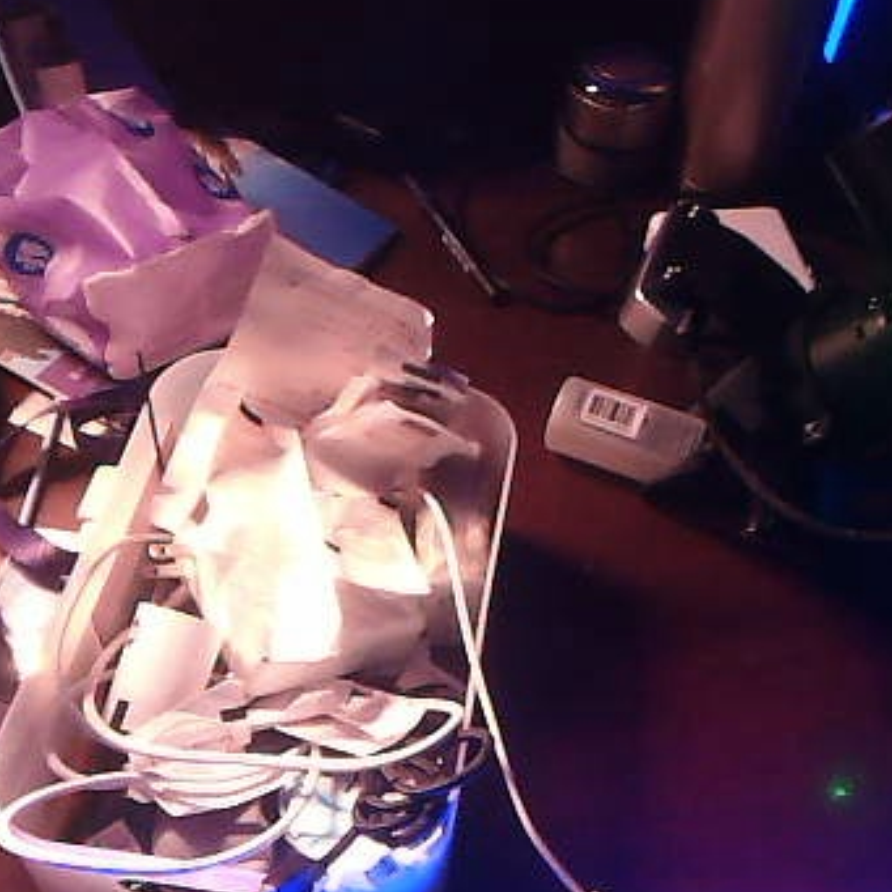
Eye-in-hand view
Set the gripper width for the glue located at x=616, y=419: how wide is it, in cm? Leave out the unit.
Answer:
3.8
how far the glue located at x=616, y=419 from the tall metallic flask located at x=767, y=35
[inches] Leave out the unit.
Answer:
9.5
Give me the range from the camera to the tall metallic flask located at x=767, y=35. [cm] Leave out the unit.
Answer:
64.5
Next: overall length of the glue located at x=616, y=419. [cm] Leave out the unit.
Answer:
7.5
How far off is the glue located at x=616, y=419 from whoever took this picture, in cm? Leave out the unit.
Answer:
57.3
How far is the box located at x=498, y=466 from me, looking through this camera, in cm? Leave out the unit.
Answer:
49.9
